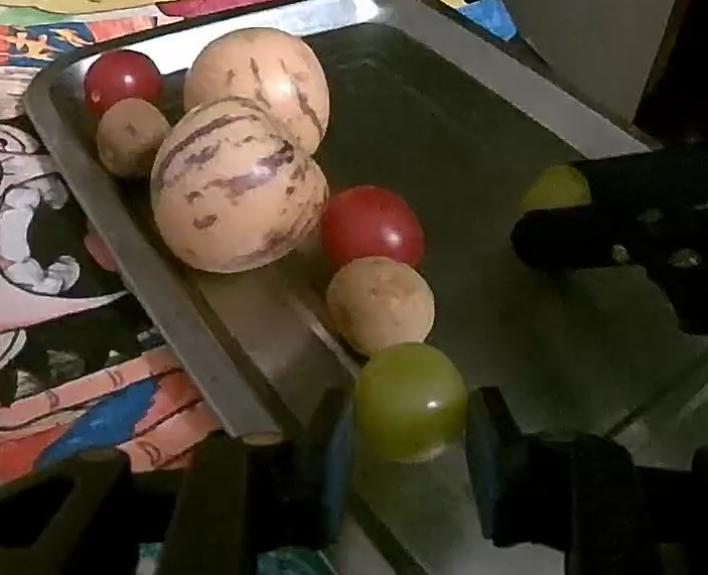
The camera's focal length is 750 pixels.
- Depth-wise, the green grape at pixel x=410, y=400 or the spot at pixel x=113, y=121: which comes first? Answer in a sentence.
- It's the green grape at pixel x=410, y=400.
- Estimate the camera's range to the spot at pixel x=18, y=48. Answer in millimeters. Tell me briefly.
- 310 mm.
- In this picture, how far from the camera is the spot at pixel x=625, y=303? Answer in millimeters. Tell me briefly.
- Roughly 236 mm.
- Give the depth of the spot at pixel x=680, y=250 relative to the camera. Answer in millimeters. Tell me briefly.
- About 165 mm.
- what is distance of the spot at pixel x=631, y=497 to the camera
Answer in millimeters. Tell me briefly.
- Close to 84 mm.
- Given the spot at pixel x=535, y=118 and the spot at pixel x=274, y=335, return the one closer to the camera. Answer in a sentence.
- The spot at pixel x=274, y=335 is closest.
